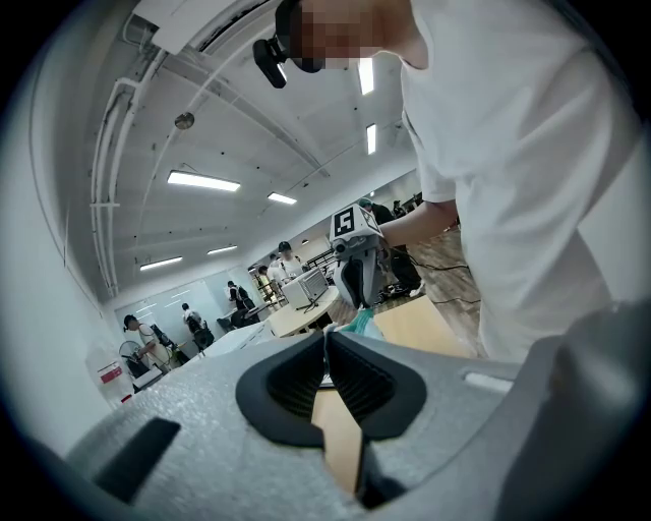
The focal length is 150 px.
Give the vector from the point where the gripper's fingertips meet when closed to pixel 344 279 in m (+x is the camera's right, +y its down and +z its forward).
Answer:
(0.028, -0.007, 0.187)

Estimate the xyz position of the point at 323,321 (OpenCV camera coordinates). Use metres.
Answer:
(-0.022, 0.677, 1.520)

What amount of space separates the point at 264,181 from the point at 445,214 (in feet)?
14.868

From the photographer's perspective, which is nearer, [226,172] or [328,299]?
[328,299]

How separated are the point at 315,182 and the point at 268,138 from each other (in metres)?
2.581

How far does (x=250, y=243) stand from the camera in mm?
5517

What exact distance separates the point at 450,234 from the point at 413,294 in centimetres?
273.7

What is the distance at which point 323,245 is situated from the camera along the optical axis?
5.391 m

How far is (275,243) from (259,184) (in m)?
2.181

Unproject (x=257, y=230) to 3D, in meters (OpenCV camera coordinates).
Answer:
(-2.548, -0.952, 5.421)

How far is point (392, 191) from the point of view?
187.19 inches

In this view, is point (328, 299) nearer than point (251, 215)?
Yes

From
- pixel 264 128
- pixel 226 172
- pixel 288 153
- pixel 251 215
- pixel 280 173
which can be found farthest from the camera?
pixel 251 215

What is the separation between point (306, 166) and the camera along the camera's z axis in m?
4.069

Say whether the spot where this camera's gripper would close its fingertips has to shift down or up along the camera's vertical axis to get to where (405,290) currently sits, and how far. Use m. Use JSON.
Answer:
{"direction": "down", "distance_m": 0.460}

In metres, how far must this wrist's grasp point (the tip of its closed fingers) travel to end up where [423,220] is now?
0.359

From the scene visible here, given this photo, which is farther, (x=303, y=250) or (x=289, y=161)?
(x=303, y=250)

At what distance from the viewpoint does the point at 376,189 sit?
183.83 inches

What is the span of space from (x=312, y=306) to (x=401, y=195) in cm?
495.9

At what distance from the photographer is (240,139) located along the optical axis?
220.1 centimetres

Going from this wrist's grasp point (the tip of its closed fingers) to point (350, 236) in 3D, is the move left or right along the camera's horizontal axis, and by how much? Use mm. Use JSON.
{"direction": "right", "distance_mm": 40}

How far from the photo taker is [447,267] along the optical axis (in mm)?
2127

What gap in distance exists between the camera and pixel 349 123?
9.290ft

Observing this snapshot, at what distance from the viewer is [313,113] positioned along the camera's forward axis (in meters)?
2.242

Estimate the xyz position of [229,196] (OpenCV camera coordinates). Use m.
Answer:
(-2.624, -1.605, 3.621)

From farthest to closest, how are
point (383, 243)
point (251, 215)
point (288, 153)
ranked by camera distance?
point (251, 215) → point (288, 153) → point (383, 243)

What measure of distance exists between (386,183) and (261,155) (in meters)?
3.722
